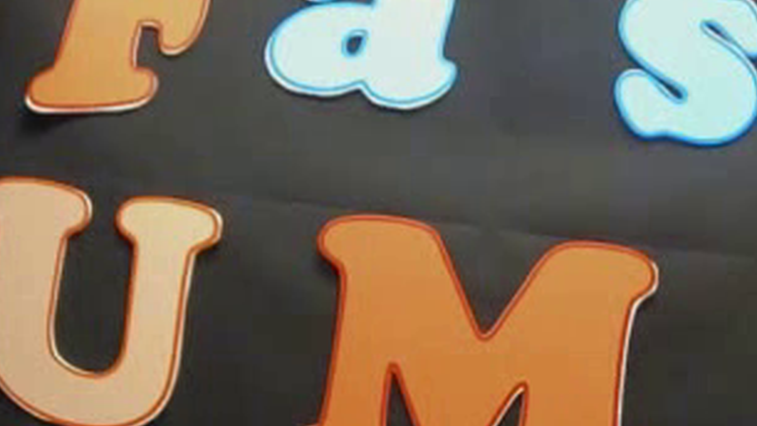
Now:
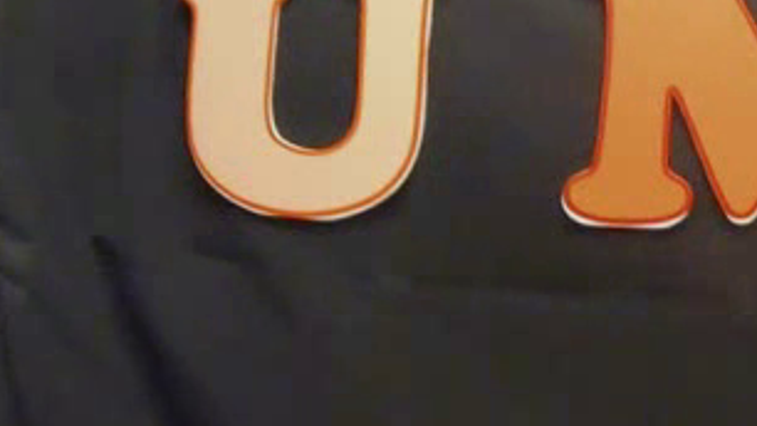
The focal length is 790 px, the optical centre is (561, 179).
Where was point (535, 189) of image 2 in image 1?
out of view
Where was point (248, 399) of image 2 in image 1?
out of view
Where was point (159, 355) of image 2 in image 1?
out of view
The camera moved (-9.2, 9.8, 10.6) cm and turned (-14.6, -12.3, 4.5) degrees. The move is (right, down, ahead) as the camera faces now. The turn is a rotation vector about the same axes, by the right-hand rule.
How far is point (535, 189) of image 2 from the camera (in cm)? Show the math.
Match in image 1: out of view, so can't triangulate
Depth by eye ~ 73.6 cm
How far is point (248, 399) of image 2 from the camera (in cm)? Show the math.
Match in image 1: out of view, so can't triangulate
Depth by eye ~ 77.9 cm
